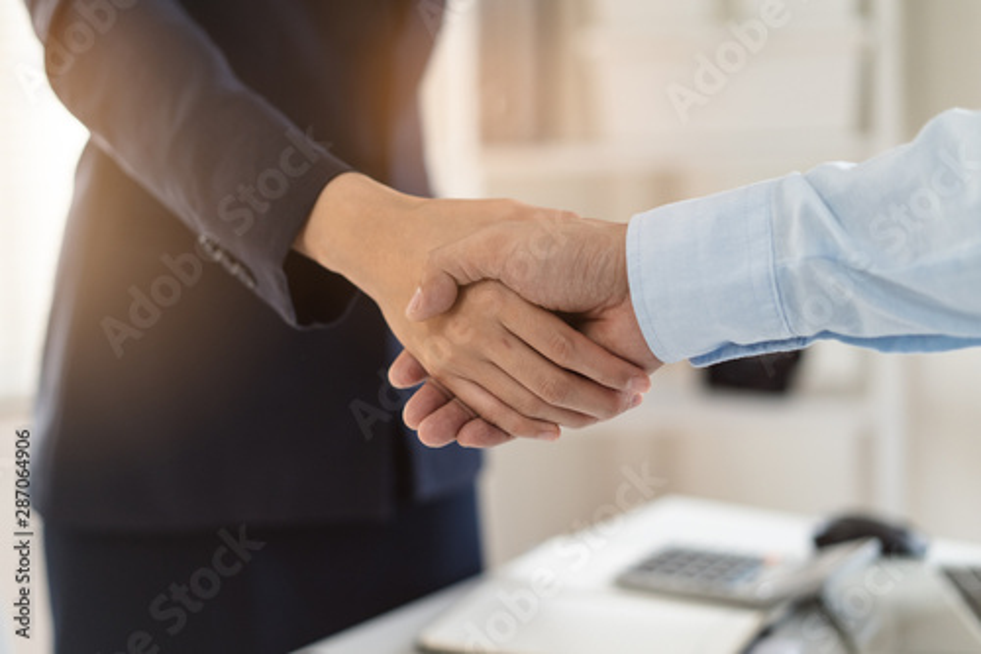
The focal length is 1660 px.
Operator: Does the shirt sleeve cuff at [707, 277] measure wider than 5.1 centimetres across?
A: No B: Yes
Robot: B: Yes
